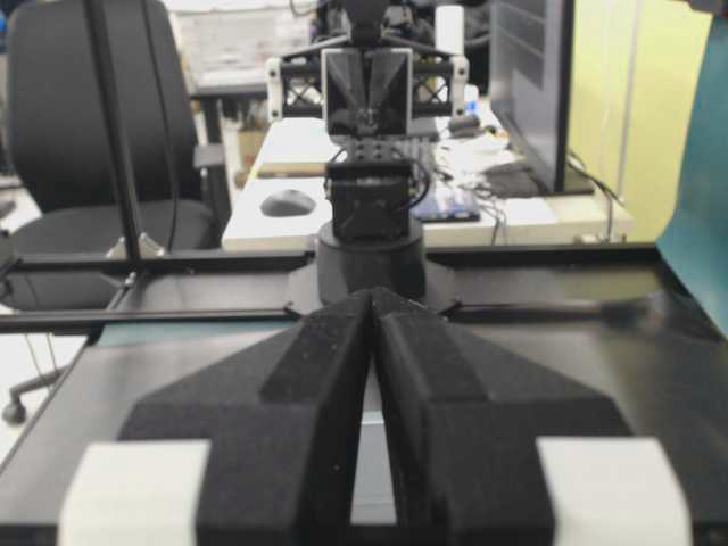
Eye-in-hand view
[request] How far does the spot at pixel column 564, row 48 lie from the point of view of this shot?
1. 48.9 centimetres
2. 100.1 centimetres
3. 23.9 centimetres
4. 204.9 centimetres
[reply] 2
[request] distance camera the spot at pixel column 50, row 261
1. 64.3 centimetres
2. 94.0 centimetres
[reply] 2
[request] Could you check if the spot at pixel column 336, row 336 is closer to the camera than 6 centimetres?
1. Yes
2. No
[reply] 2
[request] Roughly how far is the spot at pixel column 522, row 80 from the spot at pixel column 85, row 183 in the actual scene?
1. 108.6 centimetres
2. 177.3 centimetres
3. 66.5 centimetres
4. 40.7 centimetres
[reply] 1
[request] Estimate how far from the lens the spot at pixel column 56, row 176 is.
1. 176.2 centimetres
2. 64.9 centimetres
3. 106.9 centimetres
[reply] 1
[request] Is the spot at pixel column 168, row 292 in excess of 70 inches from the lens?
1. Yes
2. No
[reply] 2
